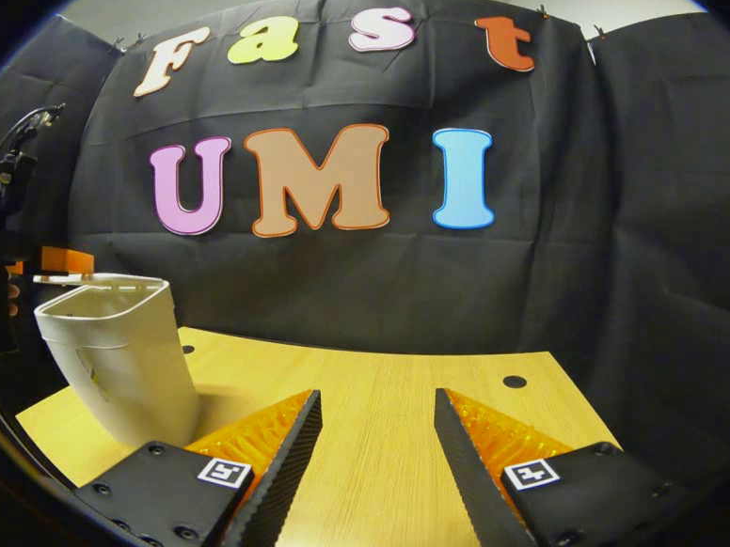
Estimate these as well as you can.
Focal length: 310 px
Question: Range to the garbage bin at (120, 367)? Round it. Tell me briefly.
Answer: The depth is 0.28 metres.

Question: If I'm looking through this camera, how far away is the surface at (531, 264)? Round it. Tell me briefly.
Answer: 0.73 metres.

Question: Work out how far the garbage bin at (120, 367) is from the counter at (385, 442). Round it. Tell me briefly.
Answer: It comes to 0.42 metres.

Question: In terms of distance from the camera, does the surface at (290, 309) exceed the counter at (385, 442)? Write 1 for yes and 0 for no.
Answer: 1

